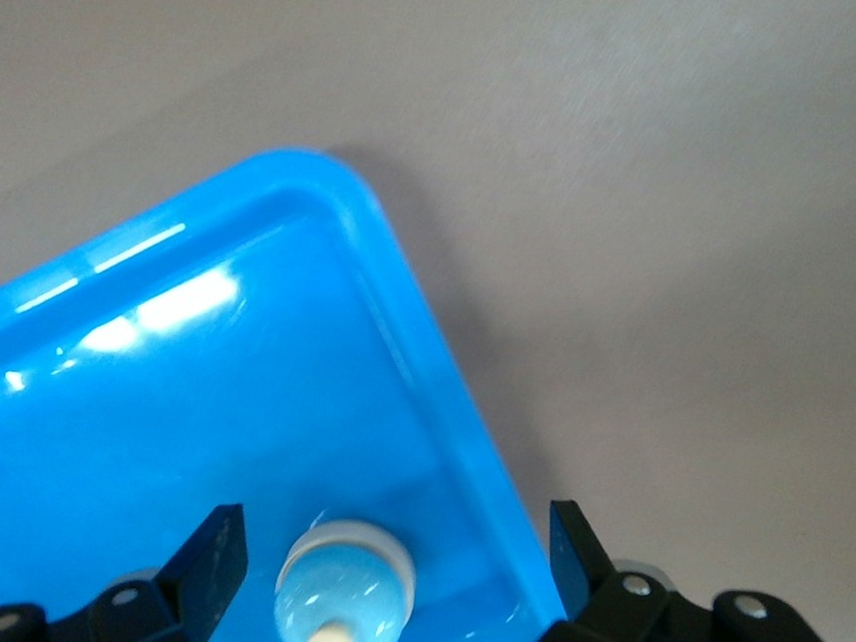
### In the end effector's frame, what's the up/down move from the current aim to the blue tray at pixel (238, 347)?
Moving 4.1 centimeters up aligns it.

### Side offset from my fingertips to the blue tray at pixel (238, 347)?
Approximately 7.4 centimeters to the left.

### Along the gripper's pointing direction, would the blue tray at pixel (238, 347) lie beyond a 16 centimeters advance? Return a boolean.
false

